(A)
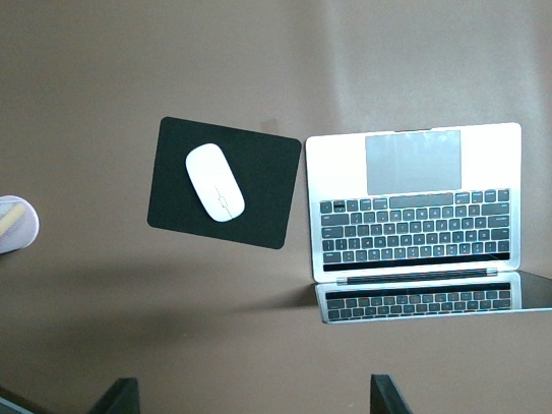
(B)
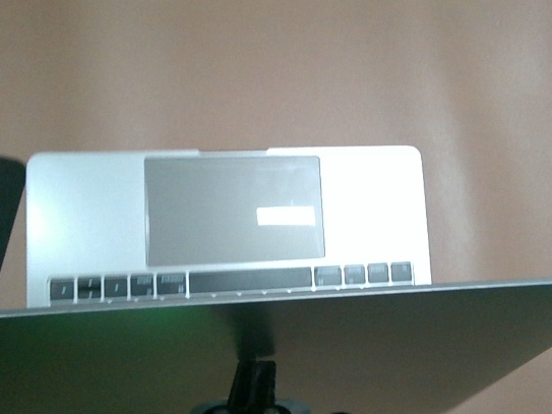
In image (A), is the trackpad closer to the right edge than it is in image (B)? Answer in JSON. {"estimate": "yes"}
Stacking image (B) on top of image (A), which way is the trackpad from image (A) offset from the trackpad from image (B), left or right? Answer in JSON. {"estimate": "right"}
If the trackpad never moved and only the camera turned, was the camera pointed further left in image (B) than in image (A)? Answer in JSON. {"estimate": "no"}
